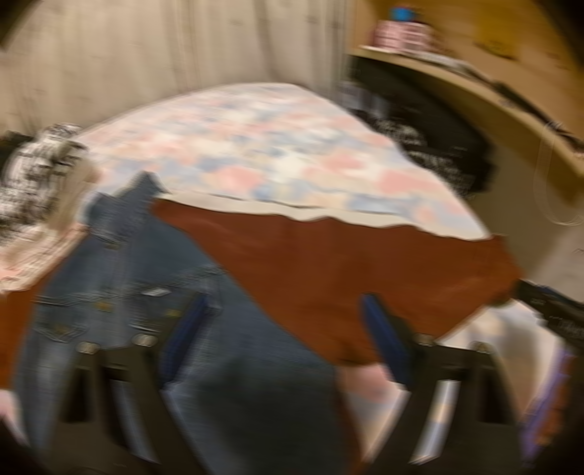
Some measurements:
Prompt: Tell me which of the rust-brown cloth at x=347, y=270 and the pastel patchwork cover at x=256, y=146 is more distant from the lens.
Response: The pastel patchwork cover

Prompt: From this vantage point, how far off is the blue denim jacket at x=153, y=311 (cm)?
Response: 22.7 centimeters

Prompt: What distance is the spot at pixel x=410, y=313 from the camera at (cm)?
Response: 23.5 centimeters

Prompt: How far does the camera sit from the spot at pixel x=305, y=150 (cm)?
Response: 51.7 centimeters

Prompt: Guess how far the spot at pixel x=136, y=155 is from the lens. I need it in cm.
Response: 52.4 centimeters

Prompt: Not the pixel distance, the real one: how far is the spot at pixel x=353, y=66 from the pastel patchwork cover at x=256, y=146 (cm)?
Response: 100.3 centimeters

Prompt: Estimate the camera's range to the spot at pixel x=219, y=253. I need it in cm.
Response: 28.8 centimeters

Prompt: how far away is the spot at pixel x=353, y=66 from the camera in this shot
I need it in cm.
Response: 101.4 centimeters

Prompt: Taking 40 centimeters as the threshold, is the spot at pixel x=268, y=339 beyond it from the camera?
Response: No

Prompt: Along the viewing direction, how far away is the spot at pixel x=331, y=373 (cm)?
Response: 18.4 centimeters

